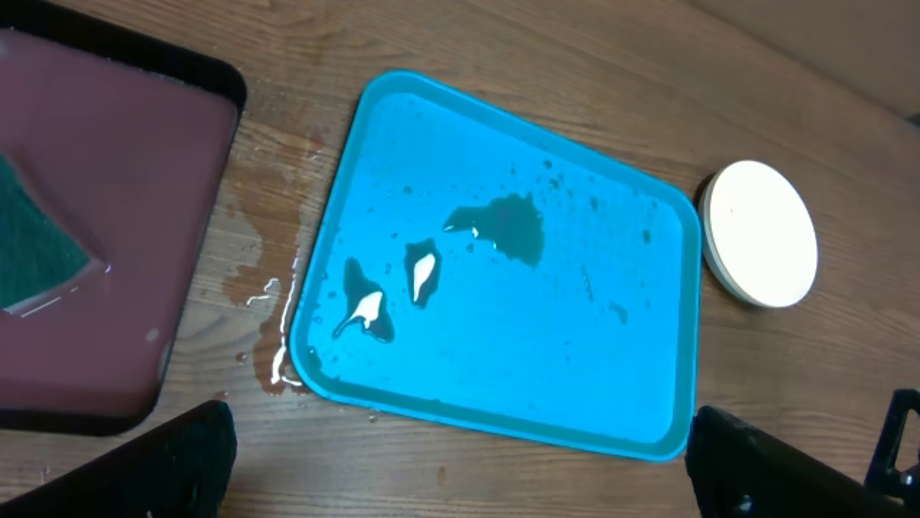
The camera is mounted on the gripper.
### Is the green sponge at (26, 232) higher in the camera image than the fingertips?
Yes.

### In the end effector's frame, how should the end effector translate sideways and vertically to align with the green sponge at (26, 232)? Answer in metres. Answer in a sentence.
To line the gripper up with the green sponge at (26, 232) in its own frame, it should move 0.271 metres left and 0.039 metres down.

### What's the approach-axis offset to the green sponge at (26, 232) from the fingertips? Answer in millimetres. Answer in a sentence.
The gripper's remaining advance to be level with the green sponge at (26, 232) is 195 millimetres.

